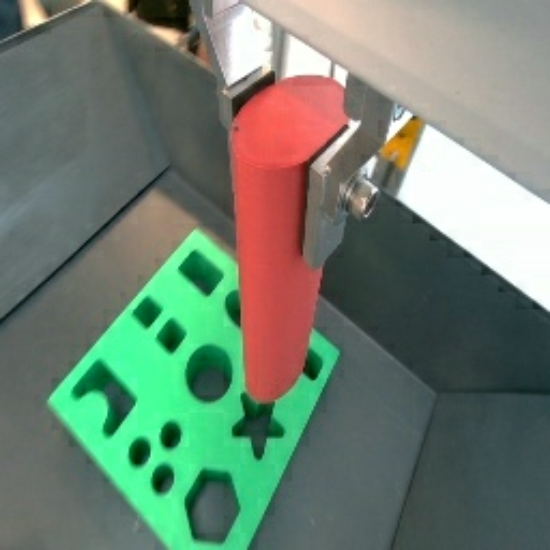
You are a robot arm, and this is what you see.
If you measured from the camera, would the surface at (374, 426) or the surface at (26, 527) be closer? That's the surface at (26, 527).
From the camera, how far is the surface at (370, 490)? Roughly 38.8 centimetres from the viewpoint.
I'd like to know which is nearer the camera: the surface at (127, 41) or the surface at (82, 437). That would be the surface at (82, 437).
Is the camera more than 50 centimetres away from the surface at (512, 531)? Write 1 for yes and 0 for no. 0
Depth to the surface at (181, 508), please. It's roughly 31.5 centimetres from the lens.
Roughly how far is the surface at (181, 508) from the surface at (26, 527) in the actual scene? Somewhere around 16.6 centimetres.
